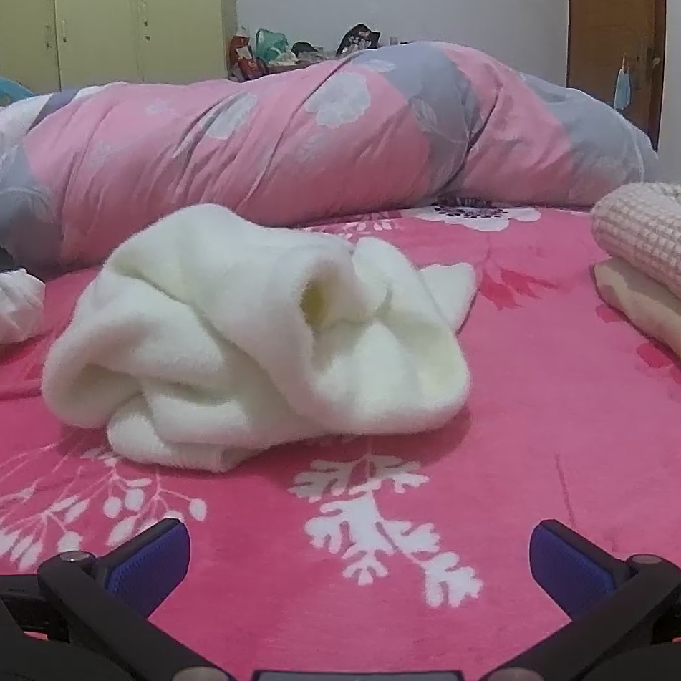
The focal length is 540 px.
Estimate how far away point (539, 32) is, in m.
2.03
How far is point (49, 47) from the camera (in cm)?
155.0
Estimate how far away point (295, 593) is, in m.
0.23
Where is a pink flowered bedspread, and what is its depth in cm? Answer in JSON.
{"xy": [549, 444], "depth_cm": 32.4}
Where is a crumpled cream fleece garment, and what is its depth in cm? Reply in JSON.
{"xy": [263, 344], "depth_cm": 25.8}
